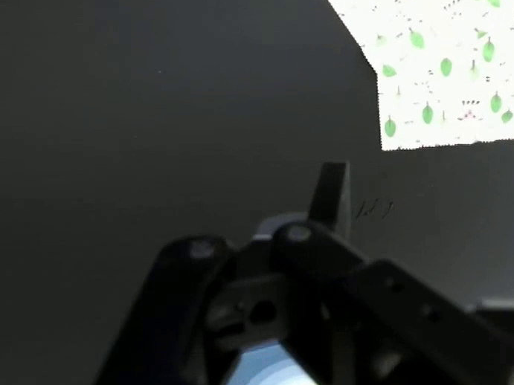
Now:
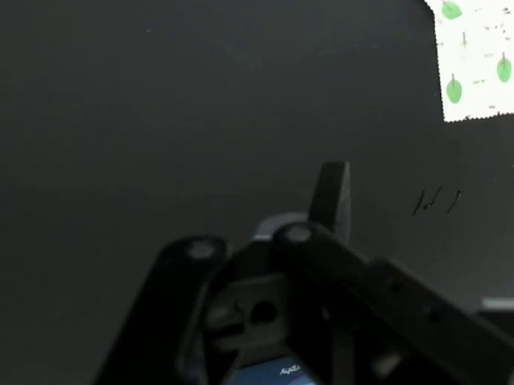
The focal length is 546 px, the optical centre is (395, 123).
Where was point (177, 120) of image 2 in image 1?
[175, 139]
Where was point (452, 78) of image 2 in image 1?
[389, 118]
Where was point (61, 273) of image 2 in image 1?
[69, 254]
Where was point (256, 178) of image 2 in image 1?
[234, 186]
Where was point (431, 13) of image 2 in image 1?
[374, 71]
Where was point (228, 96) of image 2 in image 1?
[217, 123]
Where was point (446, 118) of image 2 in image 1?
[383, 148]
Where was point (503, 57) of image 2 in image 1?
[427, 105]
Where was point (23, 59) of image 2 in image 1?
[58, 87]
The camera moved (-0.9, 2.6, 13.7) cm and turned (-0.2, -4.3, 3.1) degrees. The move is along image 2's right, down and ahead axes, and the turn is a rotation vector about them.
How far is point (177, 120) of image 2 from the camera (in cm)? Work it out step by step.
In image 1: (175, 139)
Lens distortion: small
Without the rotation = (175, 139) rotated by (0.2, 4.3, -3.1) degrees = (222, 147)
Disparity in x = 222 - 177 = 45 px
Pixels from centre = 222 - 395 = -173 px
Depth = (focal length * move right - pixels from centre * move ahead) / disparity = (546 * (-0.9) - (-173) * 13.7) / 45 = (-491.4 - (-2370.1)) / 45 = 1878.7 / 45 = 41.7 cm
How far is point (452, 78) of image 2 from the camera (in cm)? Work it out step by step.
In image 1: (389, 118)
Lens distortion: small
Without the rotation = (389, 118) rotated by (0.2, 4.3, -3.1) degrees = (430, 115)
Disparity in y = 115 - 78 = 37 px
Pixels from centre = 115 - 123 = -8 px
Depth = (focal length * move down - pixels from centre * move ahead) / disparity = (546 * 2.6 - (-8) * 13.7) / 37 = (1419.6 - (-109.6)) / 37 = 1529.2 / 37 = 41.3 cm
